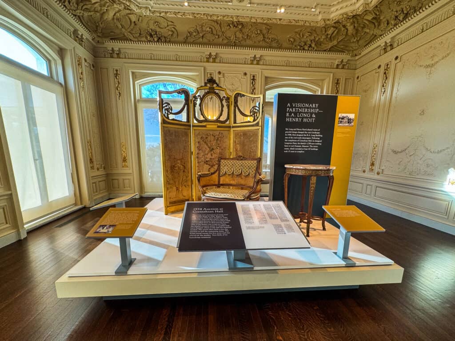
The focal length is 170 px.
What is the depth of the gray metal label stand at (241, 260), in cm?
167.5
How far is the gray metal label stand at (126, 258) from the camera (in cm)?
159.3
